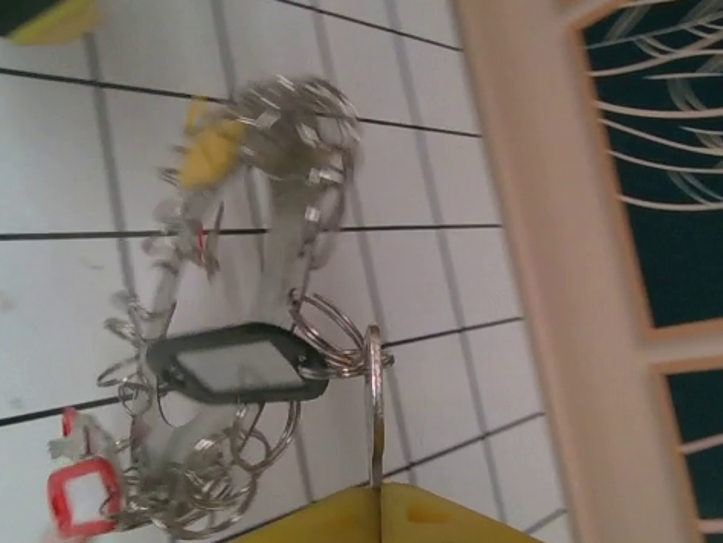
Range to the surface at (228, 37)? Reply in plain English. The surface at (228, 37) sits 466 mm from the camera.
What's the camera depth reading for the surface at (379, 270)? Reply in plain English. The image puts the surface at (379, 270) at a depth of 511 mm.
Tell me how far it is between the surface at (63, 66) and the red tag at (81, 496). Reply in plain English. The 3D distance between the surface at (63, 66) and the red tag at (81, 496) comes to 258 mm.
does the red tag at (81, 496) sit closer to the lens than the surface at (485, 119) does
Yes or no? yes
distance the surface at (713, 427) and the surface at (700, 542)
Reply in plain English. Going straight from the surface at (713, 427) to the surface at (700, 542) covers 111 mm.
